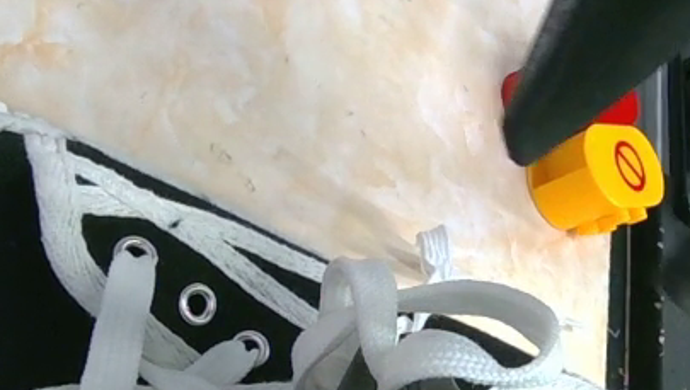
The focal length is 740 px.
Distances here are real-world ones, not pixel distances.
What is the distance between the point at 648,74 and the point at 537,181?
18.7 cm

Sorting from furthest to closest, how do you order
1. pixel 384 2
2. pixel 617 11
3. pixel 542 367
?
1. pixel 384 2
2. pixel 542 367
3. pixel 617 11

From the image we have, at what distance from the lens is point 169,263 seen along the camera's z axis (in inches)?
5.96

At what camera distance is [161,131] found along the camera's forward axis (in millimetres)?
214

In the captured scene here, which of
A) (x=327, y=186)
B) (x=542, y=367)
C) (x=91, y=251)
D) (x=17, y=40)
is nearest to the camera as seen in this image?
(x=91, y=251)

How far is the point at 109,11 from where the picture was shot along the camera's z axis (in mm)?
218

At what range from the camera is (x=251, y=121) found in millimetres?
236

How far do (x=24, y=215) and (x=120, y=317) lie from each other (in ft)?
0.09

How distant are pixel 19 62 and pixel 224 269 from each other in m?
0.08

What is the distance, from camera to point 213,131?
226 millimetres

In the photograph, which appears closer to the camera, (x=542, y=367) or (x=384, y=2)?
(x=542, y=367)

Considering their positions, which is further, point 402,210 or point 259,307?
point 402,210

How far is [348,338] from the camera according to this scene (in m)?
0.13

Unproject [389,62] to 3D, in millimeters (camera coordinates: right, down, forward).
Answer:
(18, -51, 289)

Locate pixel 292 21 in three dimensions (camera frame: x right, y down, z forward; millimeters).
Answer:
(-18, -60, 264)

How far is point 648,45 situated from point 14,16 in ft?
0.51

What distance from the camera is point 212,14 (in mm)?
241

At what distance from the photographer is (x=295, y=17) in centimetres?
26.5

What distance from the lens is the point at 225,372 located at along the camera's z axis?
146 millimetres

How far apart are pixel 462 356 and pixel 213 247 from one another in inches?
2.29

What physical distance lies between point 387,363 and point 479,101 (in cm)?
21.4

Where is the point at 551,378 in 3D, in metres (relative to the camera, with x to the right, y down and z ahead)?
(0.049, 0.044, 0.170)
